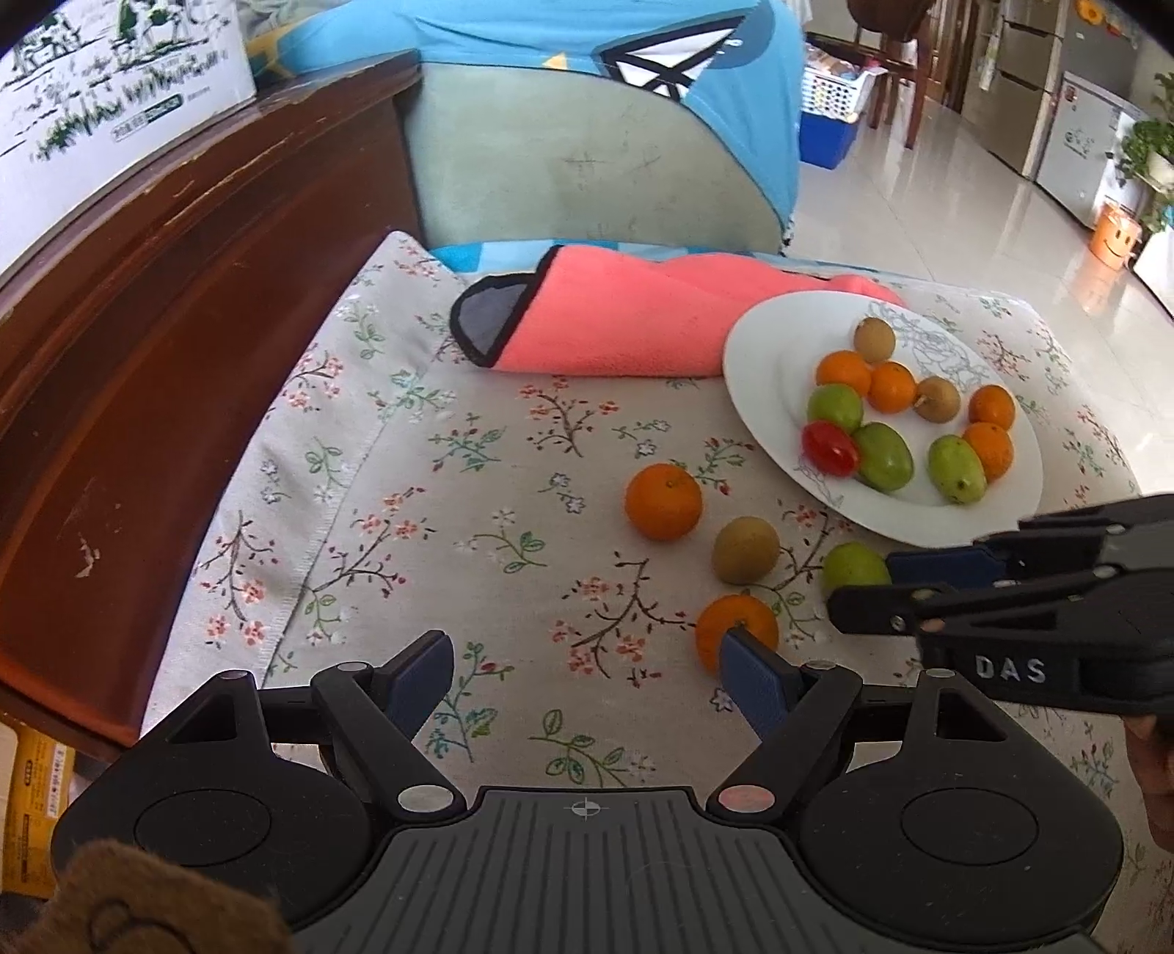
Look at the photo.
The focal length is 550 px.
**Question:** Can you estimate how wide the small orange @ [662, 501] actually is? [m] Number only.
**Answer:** 0.033

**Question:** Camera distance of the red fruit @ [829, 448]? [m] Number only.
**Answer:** 0.233

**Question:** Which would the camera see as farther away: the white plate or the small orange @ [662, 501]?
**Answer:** white plate

